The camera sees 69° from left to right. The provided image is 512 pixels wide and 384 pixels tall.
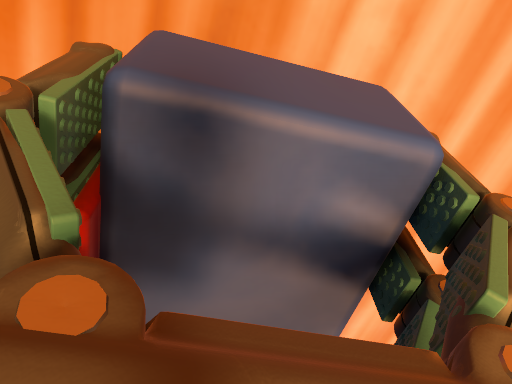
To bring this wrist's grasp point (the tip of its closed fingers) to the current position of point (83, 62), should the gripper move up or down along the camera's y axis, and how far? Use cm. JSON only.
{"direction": "up", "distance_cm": 2.4}

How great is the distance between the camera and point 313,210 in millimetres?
104

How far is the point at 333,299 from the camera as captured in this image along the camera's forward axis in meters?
0.12

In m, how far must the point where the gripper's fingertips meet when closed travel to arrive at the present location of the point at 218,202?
0.03

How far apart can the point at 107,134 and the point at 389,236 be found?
0.271ft

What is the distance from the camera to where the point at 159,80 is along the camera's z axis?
0.09 metres

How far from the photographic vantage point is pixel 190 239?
0.356 feet

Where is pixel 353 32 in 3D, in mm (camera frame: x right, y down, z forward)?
(53, -87, 203)

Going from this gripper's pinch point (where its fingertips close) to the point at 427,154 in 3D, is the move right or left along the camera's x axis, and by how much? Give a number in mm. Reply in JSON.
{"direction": "right", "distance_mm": 46}

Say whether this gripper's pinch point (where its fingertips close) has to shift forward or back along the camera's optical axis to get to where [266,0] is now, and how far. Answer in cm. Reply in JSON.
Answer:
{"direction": "forward", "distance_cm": 6.5}

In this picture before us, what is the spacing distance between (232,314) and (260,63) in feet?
0.28

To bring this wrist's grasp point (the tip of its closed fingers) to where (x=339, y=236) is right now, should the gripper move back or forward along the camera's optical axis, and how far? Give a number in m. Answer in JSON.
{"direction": "back", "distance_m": 0.020}

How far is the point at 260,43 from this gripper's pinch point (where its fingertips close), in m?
0.10

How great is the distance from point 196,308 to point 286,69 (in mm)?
84

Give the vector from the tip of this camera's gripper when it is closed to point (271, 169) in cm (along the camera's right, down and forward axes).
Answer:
(0.6, 0.4, -3.3)

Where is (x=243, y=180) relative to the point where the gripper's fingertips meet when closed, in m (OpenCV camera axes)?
(-0.002, 0.006, -0.031)

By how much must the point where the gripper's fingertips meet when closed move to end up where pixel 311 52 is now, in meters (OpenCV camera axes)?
(0.033, -0.069, 0.079)

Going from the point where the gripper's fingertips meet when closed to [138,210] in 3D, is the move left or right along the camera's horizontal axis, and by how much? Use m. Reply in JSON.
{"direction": "left", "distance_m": 0.031}

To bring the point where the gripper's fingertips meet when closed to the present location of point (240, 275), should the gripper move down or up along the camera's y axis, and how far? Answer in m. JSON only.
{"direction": "down", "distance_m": 0.036}

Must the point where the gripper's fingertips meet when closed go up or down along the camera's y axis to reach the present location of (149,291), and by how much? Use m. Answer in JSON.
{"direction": "down", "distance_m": 0.041}
